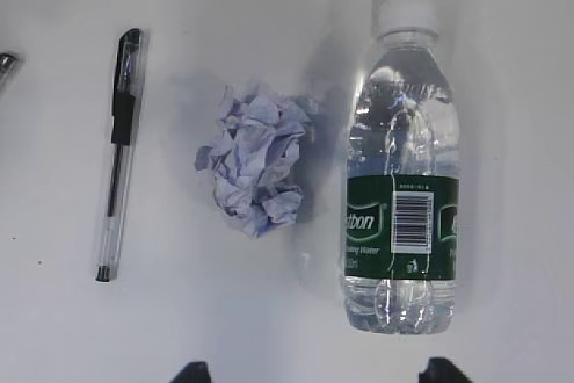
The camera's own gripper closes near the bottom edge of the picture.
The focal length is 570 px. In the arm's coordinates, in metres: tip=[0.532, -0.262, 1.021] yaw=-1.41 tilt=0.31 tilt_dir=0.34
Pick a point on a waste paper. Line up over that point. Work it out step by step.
Waste paper: at (256, 158)
Going straight down, the gripper lands at: (326, 251)
Gap right in the picture ≈ -0.035 m
Gap up in the picture ≈ 0.054 m
Picture right, in the arm's axes = (cos(yaw), sin(yaw)) = (cos(-1.41), sin(-1.41)) = (0.160, -0.987)
Picture up, in the arm's axes = (-sin(yaw), cos(yaw)) = (0.987, 0.160)
Move = gap right * picture right + gap up * picture up = -0.035 * (0.160, -0.987) + 0.054 * (0.987, 0.160) = (0.048, 0.043) m
Target = tip + move = (0.532, -0.262) + (0.048, 0.043) = (0.580, -0.219) m
Length of the move = sqrt(0.048^2 + 0.043^2) = 0.064 m
Lined up to begin with (within 0.02 m)? 0.064 >= 0.02, so no
